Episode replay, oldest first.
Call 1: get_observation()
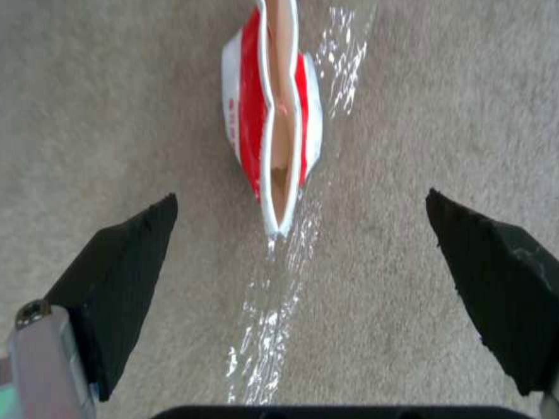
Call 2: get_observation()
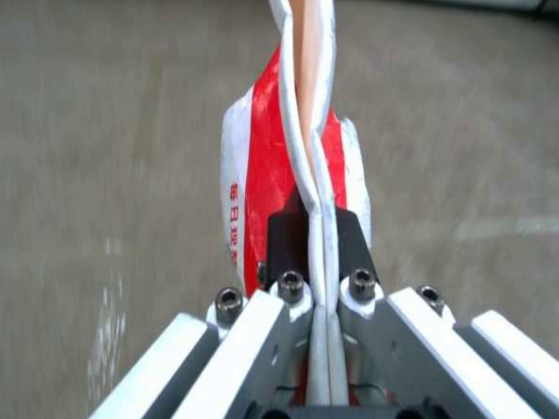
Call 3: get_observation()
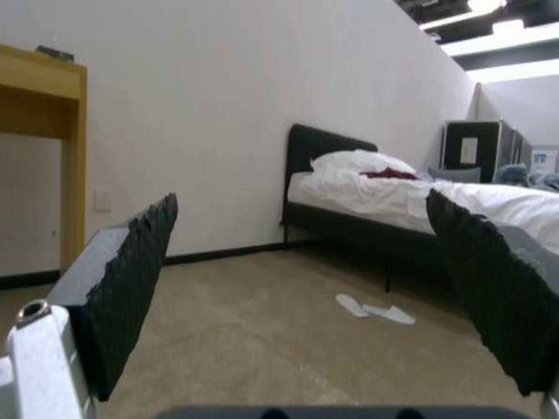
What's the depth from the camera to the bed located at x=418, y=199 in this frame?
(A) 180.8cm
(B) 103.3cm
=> A
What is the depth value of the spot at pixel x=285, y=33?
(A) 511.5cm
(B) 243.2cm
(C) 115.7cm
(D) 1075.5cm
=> B
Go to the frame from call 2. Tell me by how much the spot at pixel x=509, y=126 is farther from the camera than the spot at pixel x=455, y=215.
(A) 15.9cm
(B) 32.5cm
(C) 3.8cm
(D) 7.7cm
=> B
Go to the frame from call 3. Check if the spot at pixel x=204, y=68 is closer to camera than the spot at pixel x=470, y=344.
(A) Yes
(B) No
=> B
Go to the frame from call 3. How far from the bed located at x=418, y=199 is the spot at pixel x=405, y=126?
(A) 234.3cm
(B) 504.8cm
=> A
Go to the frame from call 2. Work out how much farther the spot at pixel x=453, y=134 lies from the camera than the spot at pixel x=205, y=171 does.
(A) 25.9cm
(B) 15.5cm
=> A
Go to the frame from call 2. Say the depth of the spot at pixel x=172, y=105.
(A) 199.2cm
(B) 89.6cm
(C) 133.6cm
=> B
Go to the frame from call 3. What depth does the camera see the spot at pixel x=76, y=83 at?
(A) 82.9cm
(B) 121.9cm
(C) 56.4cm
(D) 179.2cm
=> B
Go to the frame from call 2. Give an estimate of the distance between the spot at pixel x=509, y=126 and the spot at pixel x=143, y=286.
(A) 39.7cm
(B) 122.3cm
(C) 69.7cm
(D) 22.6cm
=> B
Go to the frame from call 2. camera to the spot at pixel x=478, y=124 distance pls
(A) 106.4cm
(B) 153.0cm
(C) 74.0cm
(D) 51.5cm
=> A
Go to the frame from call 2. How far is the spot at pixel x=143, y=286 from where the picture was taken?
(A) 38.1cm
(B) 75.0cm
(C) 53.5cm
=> C
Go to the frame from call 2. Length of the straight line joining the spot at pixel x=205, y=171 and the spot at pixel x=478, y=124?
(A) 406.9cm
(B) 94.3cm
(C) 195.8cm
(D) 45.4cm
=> B
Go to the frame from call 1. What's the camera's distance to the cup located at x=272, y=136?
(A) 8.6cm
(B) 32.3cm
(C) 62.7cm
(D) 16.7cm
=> D
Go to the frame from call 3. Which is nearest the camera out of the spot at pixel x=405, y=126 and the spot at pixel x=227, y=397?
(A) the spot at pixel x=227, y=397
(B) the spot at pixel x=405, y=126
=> A
